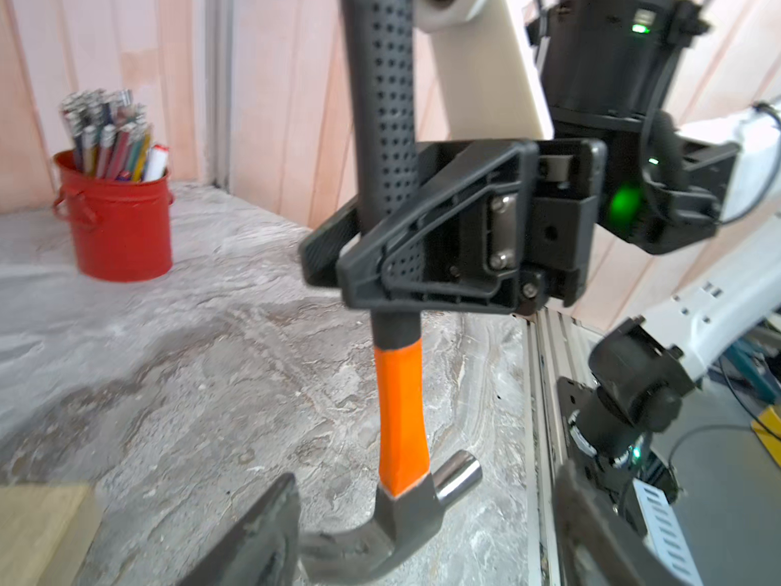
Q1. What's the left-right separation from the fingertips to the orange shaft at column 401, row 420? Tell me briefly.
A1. Approximately 1.0 cm left.

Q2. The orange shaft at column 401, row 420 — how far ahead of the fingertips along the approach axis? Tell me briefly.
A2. Around 3.7 cm to go.

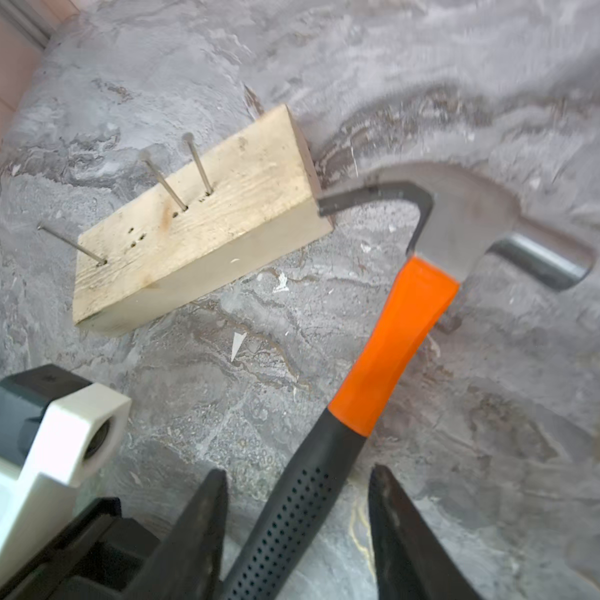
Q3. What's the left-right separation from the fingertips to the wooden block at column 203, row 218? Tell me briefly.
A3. Approximately 6.9 cm left.

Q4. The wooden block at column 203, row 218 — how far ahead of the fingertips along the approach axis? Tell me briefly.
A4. Around 16.7 cm to go.

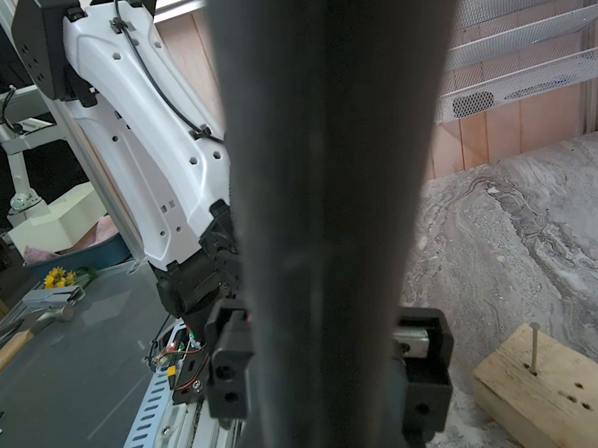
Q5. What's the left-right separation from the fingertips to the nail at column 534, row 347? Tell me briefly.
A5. Approximately 17.9 cm right.

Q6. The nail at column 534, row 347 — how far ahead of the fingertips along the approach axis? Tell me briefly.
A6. Around 14.0 cm to go.

